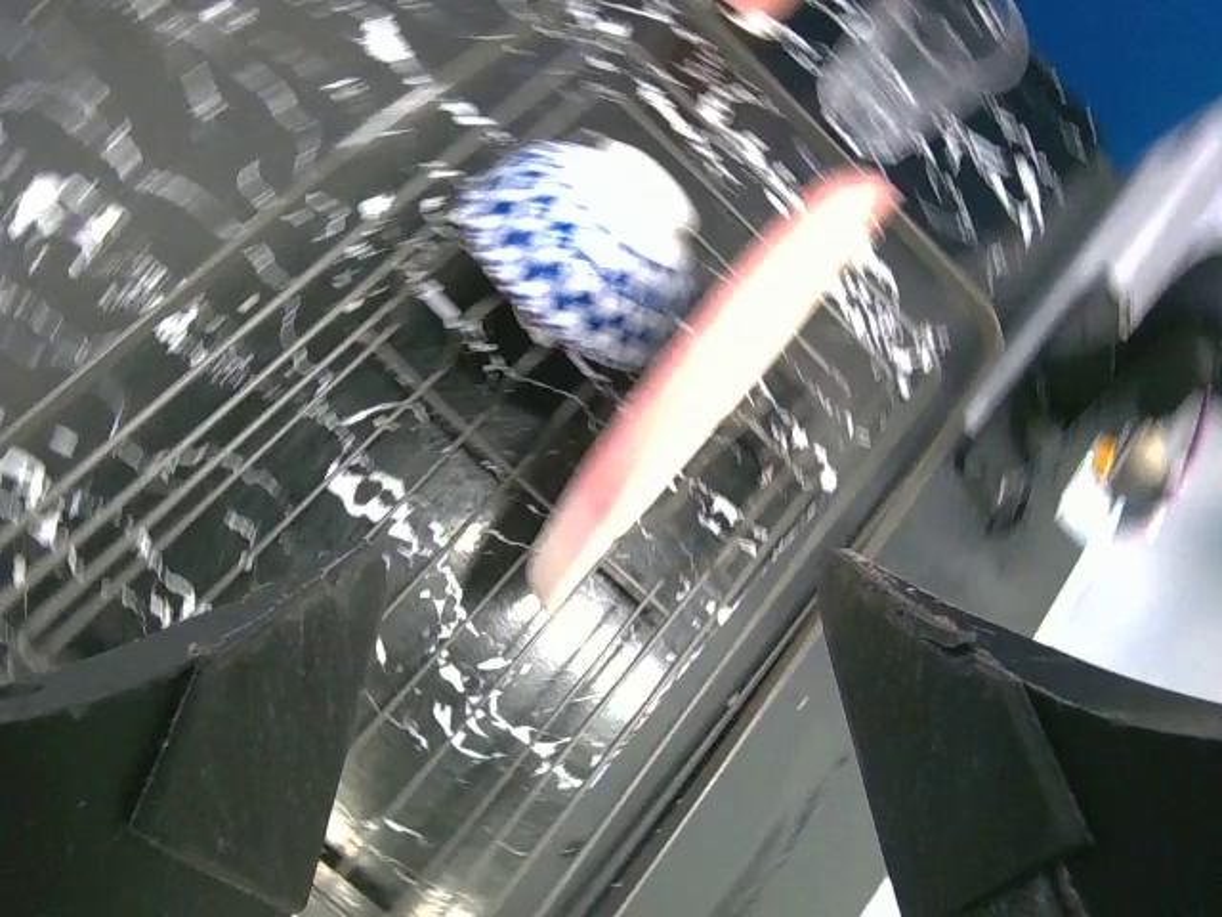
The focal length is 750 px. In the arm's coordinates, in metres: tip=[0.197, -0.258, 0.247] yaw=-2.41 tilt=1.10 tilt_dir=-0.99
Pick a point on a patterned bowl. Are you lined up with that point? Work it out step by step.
Patterned bowl: at (579, 230)
Where the gripper would land, going straight down: (474, 599)
Gap right in the image: about 0.019 m
Gap up in the image: about 0.140 m
Image right, in the arm's axes = (cos(yaw), sin(yaw)) = (cos(-2.41), sin(-2.41)) = (-0.744, -0.668)
Image up, in the arm's axes = (-sin(yaw), cos(yaw)) = (0.668, -0.744)
Move = gap right * image right + gap up * image up = 0.019 * (-0.744, -0.668) + 0.140 * (0.668, -0.744) = (0.079, -0.117) m
New position = tip + move = (0.197, -0.258) + (0.079, -0.117) = (0.276, -0.375) m
Distance to move = sqrt(0.079^2 + (-0.117)^2) = 0.141 m
Lined up (within 0.02 m)? 0.141 >= 0.02, so no
